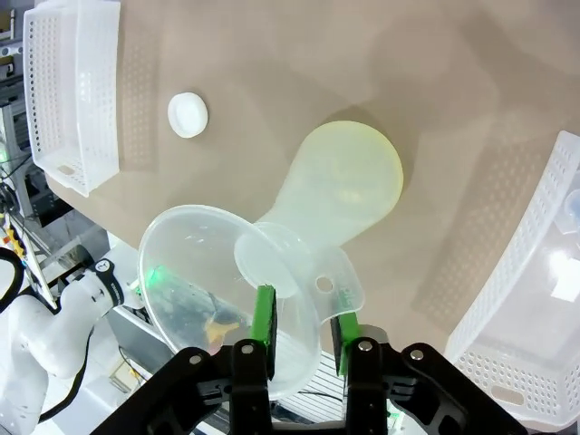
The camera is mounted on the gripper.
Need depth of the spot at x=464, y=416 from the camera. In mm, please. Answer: ~70 mm
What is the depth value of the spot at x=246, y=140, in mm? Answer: ~351 mm
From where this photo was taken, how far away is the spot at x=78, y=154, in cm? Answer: ~50.2 cm
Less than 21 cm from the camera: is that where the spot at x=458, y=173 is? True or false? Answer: false
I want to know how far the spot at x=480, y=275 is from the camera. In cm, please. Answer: ~29.9 cm
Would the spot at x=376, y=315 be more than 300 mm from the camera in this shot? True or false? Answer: true
